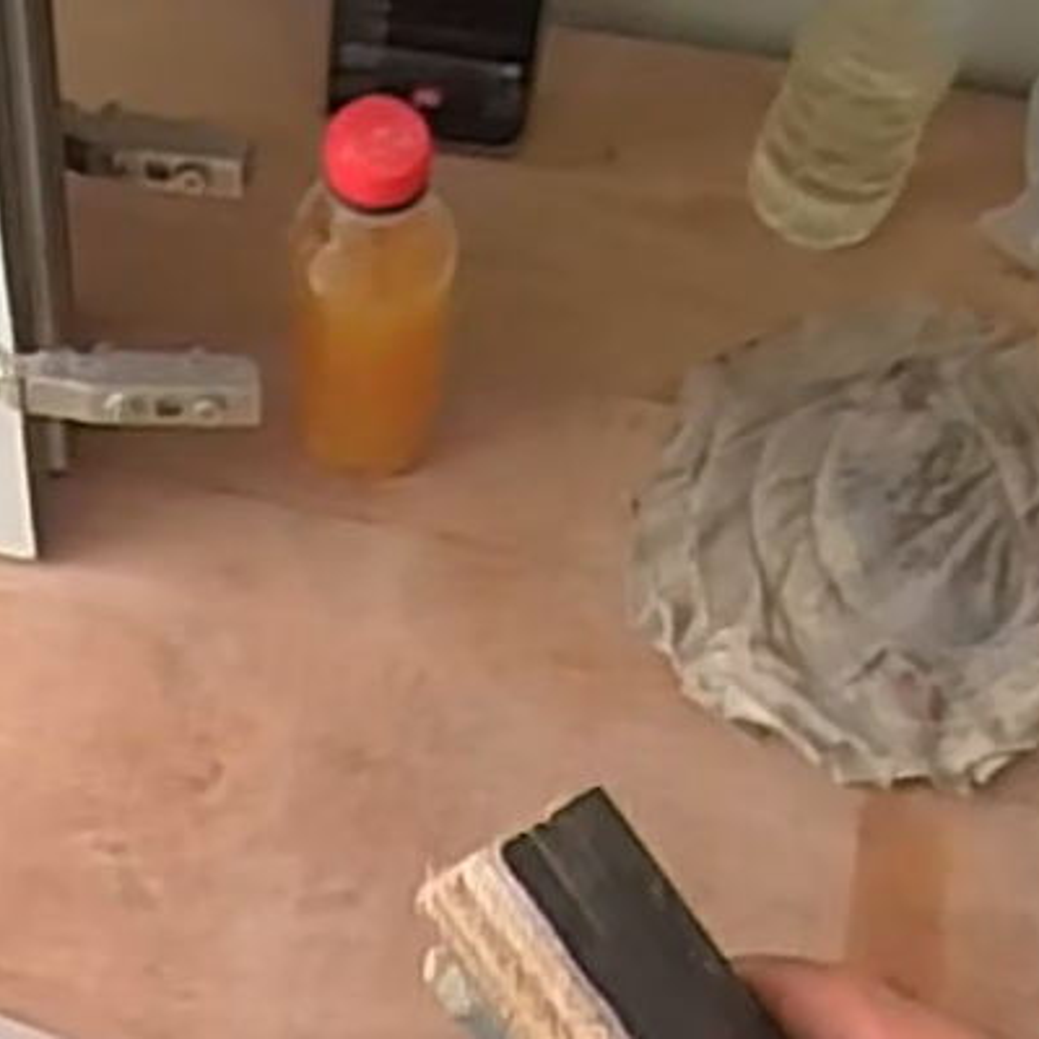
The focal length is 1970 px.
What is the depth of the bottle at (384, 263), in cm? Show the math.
Endpoints: (376, 94), (376, 476)
Actual size ≈ 12.0 cm
Size in pixels = 476 − 94 = 382 px
Distance = focal length × actual size / size in pixels = 1970 × 12.0 / 382 = 61.9 cm
